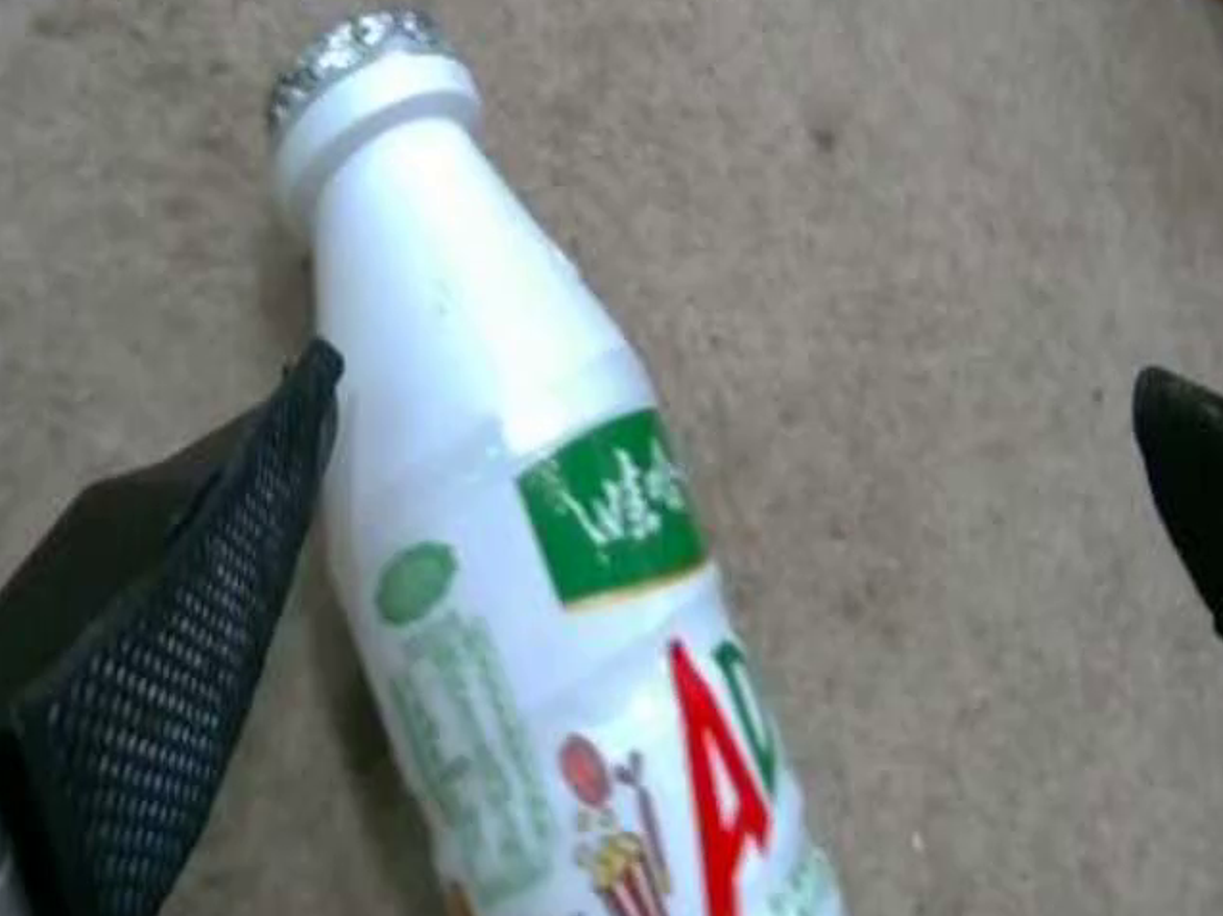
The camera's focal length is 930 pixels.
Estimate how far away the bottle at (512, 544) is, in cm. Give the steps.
True size ≈ 5.0 cm
Opposite edges: (343, 604), (687, 484)
Size in the image = √((687 − 343)² + (604 − 484)²) = 364 px
Depth = focal length × true size / size in the image = 930 × 5.0 / 364 = 12.8 cm
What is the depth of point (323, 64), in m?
0.138
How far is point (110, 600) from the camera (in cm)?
7.8
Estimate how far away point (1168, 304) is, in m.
0.386
